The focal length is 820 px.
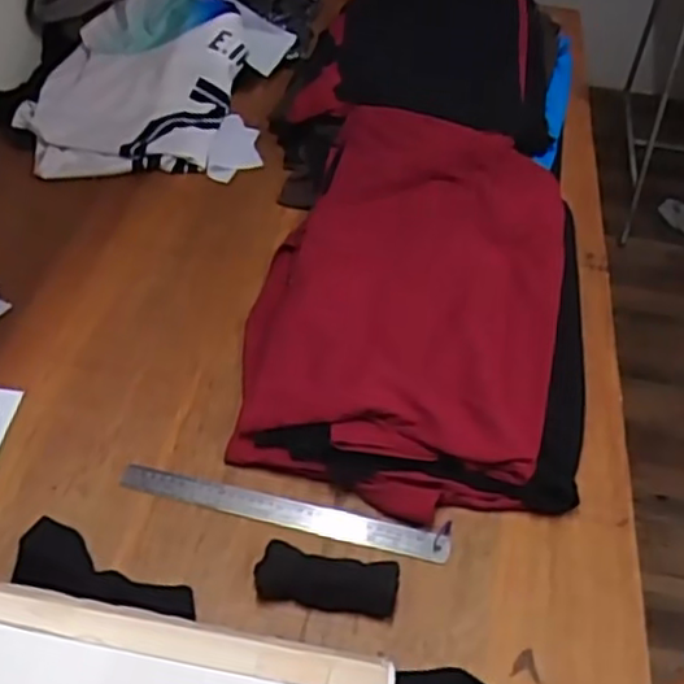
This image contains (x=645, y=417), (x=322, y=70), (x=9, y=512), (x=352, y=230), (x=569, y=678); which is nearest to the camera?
(x=569, y=678)

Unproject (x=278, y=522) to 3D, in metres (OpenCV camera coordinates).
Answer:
(-0.061, 0.173, 0.801)

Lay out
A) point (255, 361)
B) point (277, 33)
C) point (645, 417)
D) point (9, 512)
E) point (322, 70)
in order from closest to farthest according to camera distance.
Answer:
point (9, 512)
point (255, 361)
point (322, 70)
point (277, 33)
point (645, 417)

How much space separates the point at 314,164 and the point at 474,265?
11.10 inches

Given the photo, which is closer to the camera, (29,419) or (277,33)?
(29,419)

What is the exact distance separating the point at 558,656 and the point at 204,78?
939 mm

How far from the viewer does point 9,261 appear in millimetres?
999

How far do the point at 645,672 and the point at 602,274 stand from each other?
0.52 metres

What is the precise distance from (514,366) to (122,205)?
556 mm

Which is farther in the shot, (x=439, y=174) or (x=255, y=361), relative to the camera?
(x=439, y=174)

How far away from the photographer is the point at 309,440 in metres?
0.82

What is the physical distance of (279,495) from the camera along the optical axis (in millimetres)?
821

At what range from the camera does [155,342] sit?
0.94 meters

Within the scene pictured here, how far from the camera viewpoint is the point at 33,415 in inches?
34.13

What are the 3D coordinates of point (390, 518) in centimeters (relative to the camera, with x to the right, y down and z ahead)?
(4.7, 17.2, 81.2)

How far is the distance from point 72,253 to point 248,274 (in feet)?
0.72

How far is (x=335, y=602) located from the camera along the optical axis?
0.75 metres

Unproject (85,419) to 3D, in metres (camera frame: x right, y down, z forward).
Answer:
(-0.265, 0.080, 0.860)

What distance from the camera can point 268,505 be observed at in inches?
31.96

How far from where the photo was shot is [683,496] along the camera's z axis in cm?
177.8

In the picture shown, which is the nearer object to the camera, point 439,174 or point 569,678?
point 569,678

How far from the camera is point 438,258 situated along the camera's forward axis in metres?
0.99

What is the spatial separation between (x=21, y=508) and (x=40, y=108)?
62.5 centimetres
